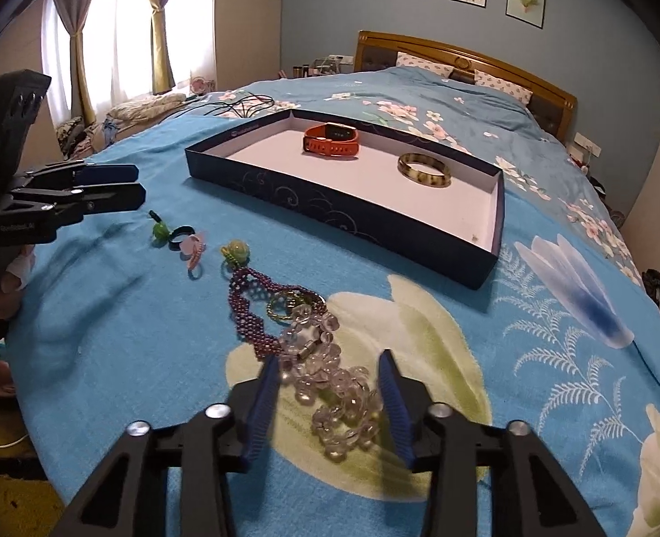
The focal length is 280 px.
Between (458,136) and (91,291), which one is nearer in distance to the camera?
(91,291)

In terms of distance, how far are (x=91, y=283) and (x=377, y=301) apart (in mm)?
210

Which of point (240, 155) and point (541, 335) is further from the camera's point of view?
point (240, 155)

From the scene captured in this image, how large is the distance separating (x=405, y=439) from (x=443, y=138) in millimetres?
706

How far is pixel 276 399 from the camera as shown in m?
0.111

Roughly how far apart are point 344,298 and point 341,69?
268.5 centimetres

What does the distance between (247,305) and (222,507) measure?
116 millimetres

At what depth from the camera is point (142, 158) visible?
0.992ft

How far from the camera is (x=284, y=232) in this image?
19.7cm

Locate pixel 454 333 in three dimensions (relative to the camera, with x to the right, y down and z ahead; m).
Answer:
(0.071, 0.036, 0.143)

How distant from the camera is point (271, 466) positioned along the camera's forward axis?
9.1 cm

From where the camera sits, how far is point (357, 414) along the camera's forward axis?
11.0cm

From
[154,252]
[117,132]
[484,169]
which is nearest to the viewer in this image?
[154,252]

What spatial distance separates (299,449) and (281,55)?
3.256 metres

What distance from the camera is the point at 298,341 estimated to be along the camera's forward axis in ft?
0.447

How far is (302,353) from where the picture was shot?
0.131 meters

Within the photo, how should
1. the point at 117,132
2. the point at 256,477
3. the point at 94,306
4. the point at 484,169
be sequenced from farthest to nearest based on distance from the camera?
the point at 117,132 → the point at 484,169 → the point at 94,306 → the point at 256,477

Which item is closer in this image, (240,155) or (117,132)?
(240,155)

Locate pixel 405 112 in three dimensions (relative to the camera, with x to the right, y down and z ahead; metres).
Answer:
(0.222, -0.467, 0.707)

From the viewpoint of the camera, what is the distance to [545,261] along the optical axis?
0.198 meters

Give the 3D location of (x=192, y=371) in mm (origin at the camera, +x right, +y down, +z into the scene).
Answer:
(-69, 50, 119)

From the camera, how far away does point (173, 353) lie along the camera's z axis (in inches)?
4.90

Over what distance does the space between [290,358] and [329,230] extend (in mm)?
103
